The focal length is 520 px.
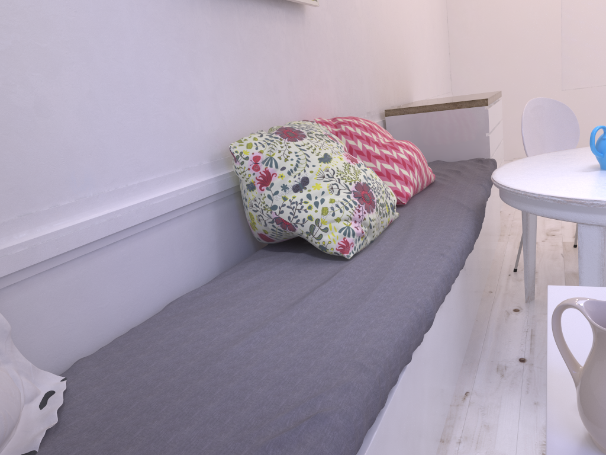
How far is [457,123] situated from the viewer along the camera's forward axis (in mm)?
3331

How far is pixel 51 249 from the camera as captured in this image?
1.18 m

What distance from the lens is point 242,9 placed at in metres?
1.97

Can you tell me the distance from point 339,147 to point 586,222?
839mm

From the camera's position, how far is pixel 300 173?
5.67 feet

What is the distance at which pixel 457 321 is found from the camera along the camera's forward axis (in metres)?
1.81

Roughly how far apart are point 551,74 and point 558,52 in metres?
0.23

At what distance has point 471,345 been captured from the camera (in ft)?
6.60

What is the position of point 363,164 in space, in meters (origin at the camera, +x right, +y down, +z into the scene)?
(0.22, -0.23, 1.91)

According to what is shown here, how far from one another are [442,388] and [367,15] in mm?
2544

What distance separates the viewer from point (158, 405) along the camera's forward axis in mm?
973

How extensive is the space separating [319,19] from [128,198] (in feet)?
5.42

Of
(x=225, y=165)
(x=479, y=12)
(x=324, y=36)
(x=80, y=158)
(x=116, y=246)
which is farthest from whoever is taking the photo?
(x=479, y=12)

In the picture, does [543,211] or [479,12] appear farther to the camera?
[479,12]

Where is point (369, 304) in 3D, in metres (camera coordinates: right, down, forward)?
(0.16, 0.19, 1.29)

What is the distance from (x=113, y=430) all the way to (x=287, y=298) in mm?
593

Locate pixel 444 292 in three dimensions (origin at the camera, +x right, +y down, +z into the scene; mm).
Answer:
(388, 177, 1437)

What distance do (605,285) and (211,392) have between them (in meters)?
1.16

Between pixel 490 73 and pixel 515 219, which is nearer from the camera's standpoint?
pixel 515 219

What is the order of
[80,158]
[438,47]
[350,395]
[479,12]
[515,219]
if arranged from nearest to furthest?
[350,395]
[80,158]
[515,219]
[438,47]
[479,12]

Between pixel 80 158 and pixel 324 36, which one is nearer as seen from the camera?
pixel 80 158

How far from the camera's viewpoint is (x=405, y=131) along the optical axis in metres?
3.48

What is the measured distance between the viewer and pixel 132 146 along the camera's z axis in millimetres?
1448
